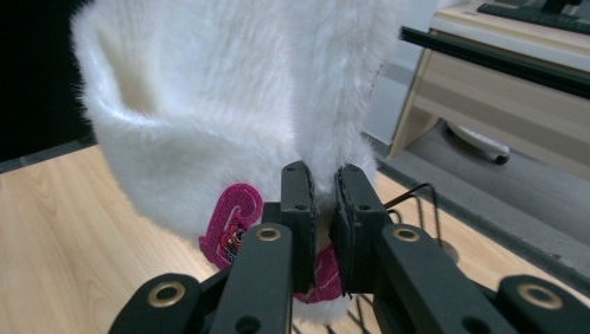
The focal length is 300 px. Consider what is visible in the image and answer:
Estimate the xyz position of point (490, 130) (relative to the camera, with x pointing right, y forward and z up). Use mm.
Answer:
(833, 1269, 160)

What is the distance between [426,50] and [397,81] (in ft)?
0.610

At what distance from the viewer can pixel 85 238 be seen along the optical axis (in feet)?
1.327

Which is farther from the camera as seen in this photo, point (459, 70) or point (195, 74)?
point (459, 70)

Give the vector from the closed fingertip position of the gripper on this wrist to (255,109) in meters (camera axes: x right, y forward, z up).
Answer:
(-0.026, 0.019, 0.034)

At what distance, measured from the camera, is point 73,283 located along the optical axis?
0.356 m

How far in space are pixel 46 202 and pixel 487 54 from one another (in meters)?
1.114

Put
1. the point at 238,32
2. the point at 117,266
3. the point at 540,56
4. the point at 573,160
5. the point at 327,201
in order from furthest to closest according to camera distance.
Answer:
the point at 573,160 > the point at 540,56 > the point at 117,266 > the point at 238,32 > the point at 327,201

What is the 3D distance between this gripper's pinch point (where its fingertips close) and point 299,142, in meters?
0.019

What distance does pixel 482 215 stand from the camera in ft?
4.446

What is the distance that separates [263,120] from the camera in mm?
128

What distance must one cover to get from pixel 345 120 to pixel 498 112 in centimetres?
140.5

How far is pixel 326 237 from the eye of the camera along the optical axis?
0.105 meters

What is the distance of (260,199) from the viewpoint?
0.112 metres

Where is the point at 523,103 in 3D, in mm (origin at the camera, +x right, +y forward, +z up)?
(887, 1154, 247)

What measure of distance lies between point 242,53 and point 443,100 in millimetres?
1441

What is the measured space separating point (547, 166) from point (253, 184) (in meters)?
2.174

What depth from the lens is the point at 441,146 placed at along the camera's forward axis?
1.776 metres

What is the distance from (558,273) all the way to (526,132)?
1.802 ft

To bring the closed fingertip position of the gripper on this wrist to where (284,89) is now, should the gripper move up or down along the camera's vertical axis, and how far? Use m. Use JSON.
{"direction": "up", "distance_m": 0.041}

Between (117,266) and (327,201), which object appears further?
(117,266)

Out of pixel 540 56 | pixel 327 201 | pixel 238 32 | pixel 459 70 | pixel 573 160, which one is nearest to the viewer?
pixel 327 201

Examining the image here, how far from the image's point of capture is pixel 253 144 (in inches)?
4.63

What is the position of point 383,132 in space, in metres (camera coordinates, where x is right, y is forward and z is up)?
(0.481, 1.621, 0.188)

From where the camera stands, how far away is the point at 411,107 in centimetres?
149.4

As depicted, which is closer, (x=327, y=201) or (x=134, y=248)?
(x=327, y=201)

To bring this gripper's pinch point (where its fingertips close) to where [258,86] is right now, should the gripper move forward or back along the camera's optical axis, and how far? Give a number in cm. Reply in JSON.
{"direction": "forward", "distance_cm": 2.1}
